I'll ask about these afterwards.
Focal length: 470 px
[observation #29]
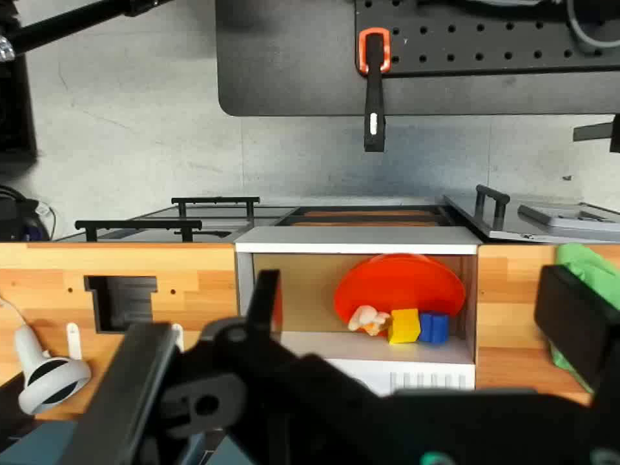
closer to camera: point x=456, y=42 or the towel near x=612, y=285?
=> point x=456, y=42
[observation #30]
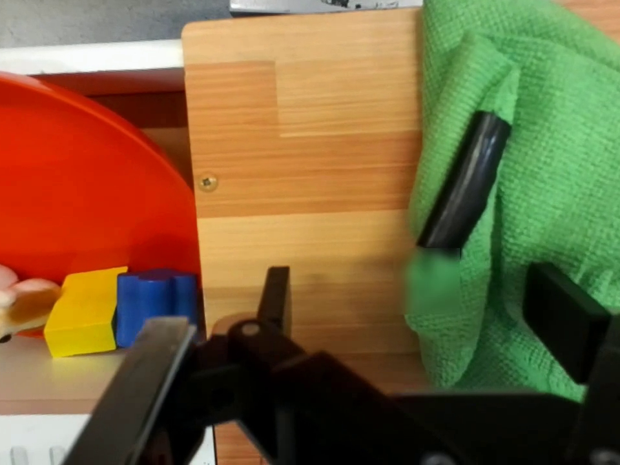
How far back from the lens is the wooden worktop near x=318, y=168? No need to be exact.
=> 196 mm
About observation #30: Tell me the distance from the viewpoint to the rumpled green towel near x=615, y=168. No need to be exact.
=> 155 mm
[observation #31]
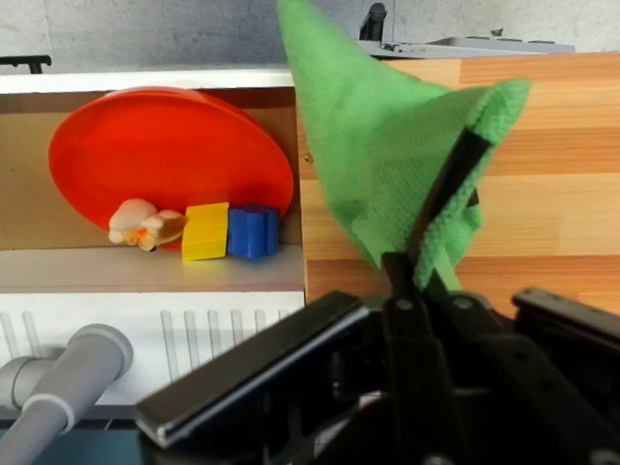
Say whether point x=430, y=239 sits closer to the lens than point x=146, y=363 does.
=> yes
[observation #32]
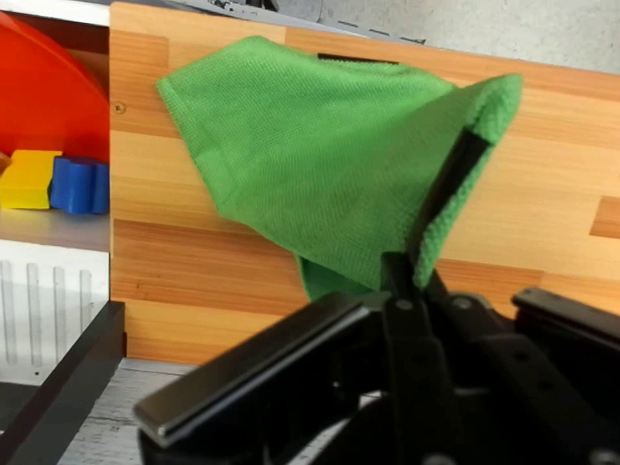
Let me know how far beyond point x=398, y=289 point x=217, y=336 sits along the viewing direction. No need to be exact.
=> 228 mm
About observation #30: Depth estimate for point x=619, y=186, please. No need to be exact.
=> 155 mm
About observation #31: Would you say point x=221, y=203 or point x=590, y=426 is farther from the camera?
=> point x=221, y=203
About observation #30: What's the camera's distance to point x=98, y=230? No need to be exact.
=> 281 mm
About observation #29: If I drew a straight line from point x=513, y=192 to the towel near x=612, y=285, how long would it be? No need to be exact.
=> 626 mm
